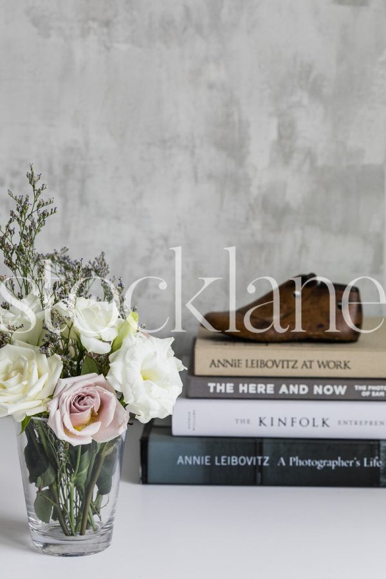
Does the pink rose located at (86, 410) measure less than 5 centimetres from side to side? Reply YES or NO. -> NO.
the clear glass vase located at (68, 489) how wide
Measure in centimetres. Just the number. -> 8.3
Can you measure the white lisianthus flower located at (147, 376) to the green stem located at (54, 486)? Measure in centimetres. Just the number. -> 12.8
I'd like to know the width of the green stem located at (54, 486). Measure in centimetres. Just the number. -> 0.6
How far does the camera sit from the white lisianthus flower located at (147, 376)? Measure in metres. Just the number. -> 0.854
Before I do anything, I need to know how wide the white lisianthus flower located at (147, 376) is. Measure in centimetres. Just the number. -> 6.1
